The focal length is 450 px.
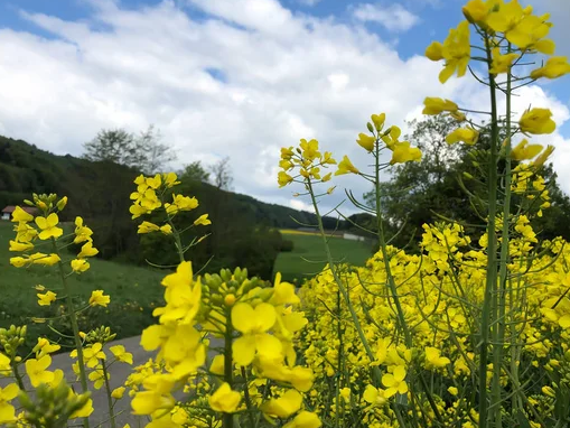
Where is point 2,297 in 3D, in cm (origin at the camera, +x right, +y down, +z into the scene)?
(-720, 213, 1185)

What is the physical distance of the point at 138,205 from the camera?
2675 millimetres

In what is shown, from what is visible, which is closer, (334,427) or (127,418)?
(334,427)

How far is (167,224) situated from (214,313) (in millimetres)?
1619

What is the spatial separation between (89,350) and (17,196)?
184 ft

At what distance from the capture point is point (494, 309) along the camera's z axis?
75.9 inches

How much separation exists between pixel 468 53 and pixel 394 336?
4.71 feet

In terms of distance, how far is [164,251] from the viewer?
854 inches

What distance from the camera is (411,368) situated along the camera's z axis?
2.06 meters

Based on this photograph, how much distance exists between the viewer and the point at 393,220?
22.6 m

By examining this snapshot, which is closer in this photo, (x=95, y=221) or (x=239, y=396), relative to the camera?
(x=239, y=396)

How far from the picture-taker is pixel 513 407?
209 centimetres

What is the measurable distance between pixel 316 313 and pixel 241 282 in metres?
4.95

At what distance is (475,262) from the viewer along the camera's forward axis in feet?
9.67

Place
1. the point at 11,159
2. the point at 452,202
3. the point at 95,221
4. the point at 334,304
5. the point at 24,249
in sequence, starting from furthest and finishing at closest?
the point at 11,159
the point at 95,221
the point at 452,202
the point at 334,304
the point at 24,249

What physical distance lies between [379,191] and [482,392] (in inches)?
41.7

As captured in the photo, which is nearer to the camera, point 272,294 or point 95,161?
point 272,294

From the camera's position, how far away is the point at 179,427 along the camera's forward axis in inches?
48.3

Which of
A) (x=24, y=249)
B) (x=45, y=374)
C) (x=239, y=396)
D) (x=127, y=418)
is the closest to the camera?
(x=239, y=396)

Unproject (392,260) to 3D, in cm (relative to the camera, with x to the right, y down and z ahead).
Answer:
(76, 33, 316)

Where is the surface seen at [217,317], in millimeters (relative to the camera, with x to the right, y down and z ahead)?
(-174, 270, 1186)

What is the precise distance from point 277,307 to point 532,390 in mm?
4421

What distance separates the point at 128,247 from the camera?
29349 mm
